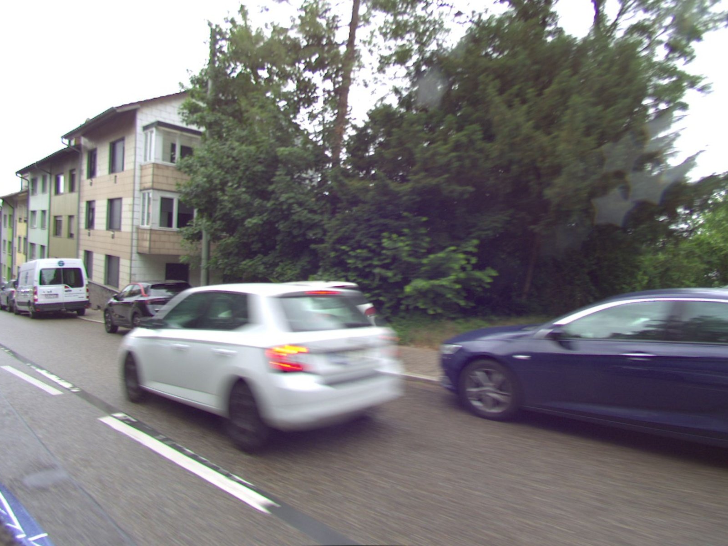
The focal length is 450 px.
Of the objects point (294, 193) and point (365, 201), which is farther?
point (294, 193)

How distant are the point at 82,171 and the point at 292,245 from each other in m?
19.6

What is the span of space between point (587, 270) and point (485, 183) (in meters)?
9.23

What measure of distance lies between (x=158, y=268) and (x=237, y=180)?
901 cm

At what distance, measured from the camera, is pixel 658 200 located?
413 inches

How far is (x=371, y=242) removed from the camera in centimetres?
1035

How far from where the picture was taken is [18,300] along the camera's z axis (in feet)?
67.8

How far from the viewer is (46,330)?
15103 millimetres

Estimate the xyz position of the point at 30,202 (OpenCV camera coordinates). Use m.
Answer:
(-28.06, -5.78, 38.00)

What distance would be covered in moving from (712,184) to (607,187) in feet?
6.97

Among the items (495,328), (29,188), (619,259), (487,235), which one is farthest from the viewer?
(29,188)

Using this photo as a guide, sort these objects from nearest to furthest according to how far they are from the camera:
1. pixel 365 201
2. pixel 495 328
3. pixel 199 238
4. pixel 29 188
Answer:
pixel 495 328 < pixel 365 201 < pixel 199 238 < pixel 29 188

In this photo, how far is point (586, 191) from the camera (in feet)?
31.6

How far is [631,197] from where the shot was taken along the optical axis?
1091 centimetres

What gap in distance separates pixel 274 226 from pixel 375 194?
5021 millimetres

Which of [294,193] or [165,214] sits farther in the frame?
[165,214]

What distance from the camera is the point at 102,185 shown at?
2325 cm

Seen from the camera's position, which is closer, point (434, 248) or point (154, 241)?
point (434, 248)

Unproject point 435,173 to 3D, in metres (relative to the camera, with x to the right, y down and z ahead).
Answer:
(1.63, -2.21, 10.33)

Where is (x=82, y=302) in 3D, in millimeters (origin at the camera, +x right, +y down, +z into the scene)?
(-12200, 1244, 19579)

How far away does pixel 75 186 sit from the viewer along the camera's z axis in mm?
27101

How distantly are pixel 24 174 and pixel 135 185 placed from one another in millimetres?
24396

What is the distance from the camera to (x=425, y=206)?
11.0 m
